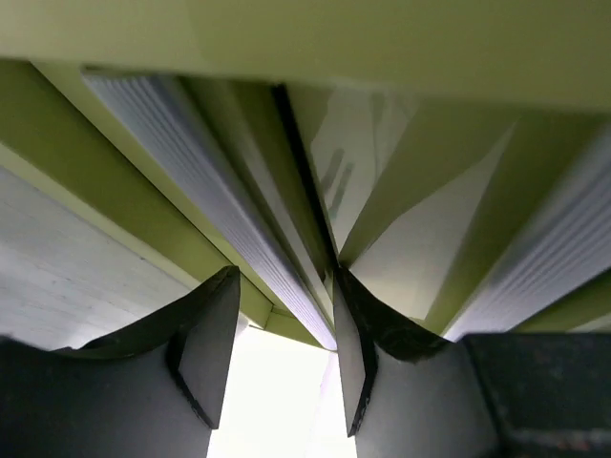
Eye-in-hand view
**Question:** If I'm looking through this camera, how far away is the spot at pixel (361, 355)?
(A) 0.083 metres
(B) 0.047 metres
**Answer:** (A) 0.083 metres

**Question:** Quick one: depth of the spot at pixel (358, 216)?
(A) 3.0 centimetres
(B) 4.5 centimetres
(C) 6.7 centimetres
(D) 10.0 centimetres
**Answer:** (D) 10.0 centimetres

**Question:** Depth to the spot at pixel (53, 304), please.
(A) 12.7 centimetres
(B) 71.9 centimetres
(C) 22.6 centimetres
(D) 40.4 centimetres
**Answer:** (A) 12.7 centimetres

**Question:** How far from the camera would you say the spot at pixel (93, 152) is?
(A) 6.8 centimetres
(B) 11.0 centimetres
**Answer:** (B) 11.0 centimetres

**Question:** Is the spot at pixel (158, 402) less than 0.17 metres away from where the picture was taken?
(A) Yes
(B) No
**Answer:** (A) Yes

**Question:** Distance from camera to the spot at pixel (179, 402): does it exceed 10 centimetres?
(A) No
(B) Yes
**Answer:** (A) No

